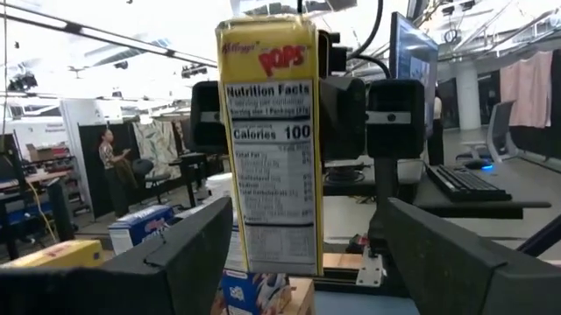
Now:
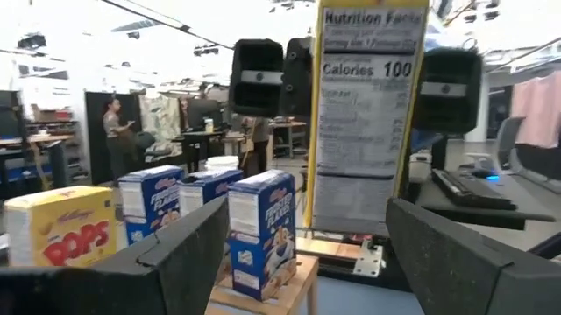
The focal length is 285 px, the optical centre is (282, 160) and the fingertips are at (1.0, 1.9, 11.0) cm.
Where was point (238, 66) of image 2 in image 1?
[197, 109]
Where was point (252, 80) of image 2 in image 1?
[210, 120]
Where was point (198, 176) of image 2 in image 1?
[184, 216]
